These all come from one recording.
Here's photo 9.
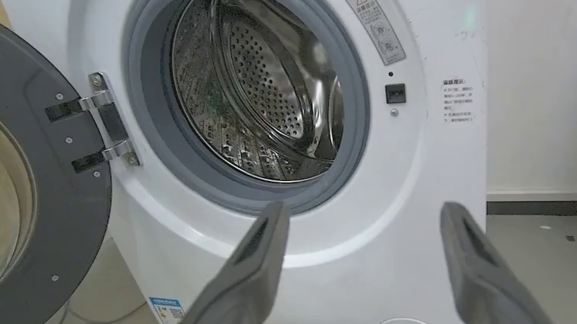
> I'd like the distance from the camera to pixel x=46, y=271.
roughly 56.2cm
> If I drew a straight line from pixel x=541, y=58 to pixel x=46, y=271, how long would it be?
roughly 96.0cm
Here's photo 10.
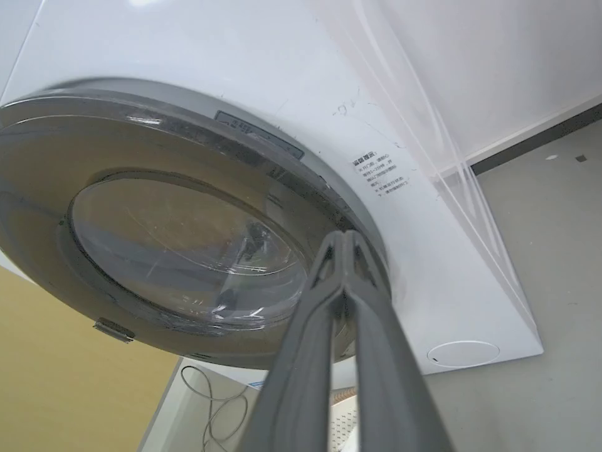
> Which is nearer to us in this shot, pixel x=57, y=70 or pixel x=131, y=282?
pixel x=57, y=70
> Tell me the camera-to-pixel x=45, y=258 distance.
roughly 43.0cm
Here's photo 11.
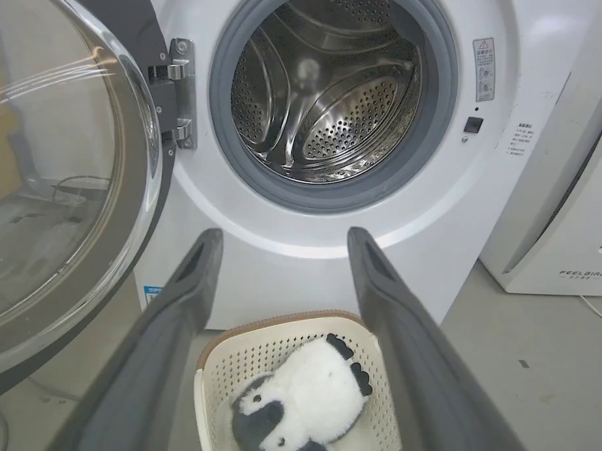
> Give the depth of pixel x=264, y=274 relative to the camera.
roughly 56.7cm
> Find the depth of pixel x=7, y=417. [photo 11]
roughly 48.4cm
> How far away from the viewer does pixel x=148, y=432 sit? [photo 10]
roughly 106.9cm
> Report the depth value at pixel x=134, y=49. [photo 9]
roughly 54.3cm
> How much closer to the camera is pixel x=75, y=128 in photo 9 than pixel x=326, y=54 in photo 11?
17.3cm
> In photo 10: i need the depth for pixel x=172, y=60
roughly 22.5cm
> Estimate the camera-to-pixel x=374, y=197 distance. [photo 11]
roughly 51.8cm
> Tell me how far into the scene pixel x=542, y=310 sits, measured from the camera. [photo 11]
roughly 86.7cm
